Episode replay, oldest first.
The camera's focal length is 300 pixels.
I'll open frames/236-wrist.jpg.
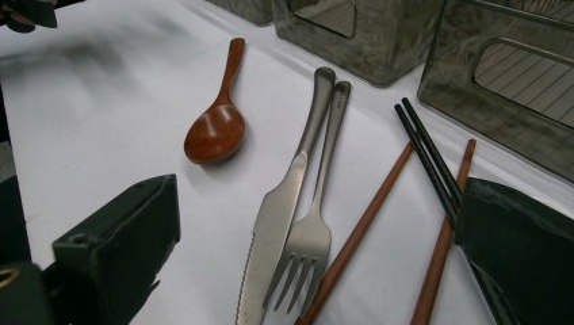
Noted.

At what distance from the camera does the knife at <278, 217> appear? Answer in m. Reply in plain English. Looks like 0.169 m.
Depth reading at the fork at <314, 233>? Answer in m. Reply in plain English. It's about 0.161 m away.
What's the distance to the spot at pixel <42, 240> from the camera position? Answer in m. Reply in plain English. 0.179 m from the camera.
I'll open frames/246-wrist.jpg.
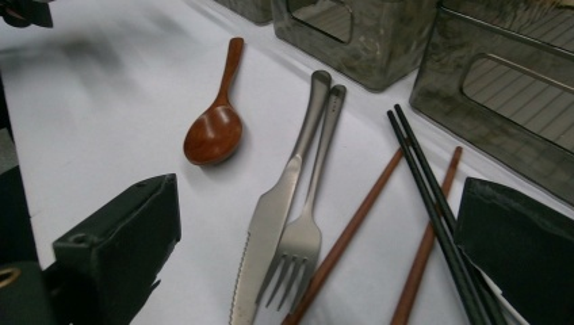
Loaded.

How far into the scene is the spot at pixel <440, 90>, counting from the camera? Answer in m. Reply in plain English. The camera is 0.198 m from the spot at pixel <440, 90>.
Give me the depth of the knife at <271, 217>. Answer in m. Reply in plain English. I'd estimate 0.179 m.
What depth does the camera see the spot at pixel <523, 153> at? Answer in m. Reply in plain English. It's about 0.175 m away.
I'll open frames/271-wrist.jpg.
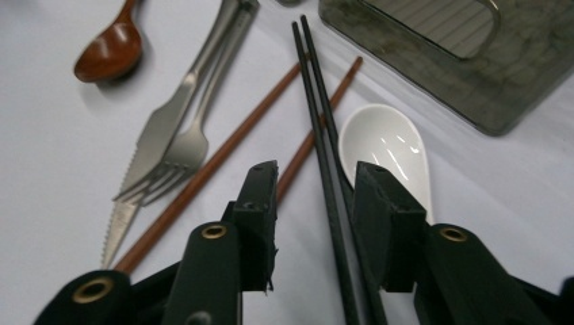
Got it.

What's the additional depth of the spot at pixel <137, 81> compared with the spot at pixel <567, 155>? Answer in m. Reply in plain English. Estimated 0.049 m.
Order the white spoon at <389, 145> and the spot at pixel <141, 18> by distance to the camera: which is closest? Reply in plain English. The white spoon at <389, 145> is nearer the lens.
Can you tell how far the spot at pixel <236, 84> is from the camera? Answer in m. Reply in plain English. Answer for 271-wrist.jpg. Around 0.195 m.
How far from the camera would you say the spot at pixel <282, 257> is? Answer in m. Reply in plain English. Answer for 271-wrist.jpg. 0.136 m from the camera.
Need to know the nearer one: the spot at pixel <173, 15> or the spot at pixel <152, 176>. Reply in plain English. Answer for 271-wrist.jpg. Pretty sure it's the spot at pixel <152, 176>.
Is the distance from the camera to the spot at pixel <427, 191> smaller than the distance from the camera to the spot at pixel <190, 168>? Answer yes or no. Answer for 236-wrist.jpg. Yes.
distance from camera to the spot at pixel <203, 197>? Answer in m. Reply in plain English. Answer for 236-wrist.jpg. I'd estimate 0.187 m.
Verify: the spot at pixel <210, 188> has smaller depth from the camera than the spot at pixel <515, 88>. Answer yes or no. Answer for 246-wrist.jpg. Yes.
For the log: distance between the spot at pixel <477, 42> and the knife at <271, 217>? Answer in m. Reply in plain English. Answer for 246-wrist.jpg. roughly 0.155 m
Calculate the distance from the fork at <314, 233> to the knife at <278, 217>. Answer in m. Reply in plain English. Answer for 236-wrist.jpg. Best guess: 0.023 m.
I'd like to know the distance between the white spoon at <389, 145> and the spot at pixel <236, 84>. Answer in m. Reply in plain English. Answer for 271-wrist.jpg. approx 0.106 m
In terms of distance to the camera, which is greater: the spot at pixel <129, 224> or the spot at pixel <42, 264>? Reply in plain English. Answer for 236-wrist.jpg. My answer is the spot at pixel <42, 264>.
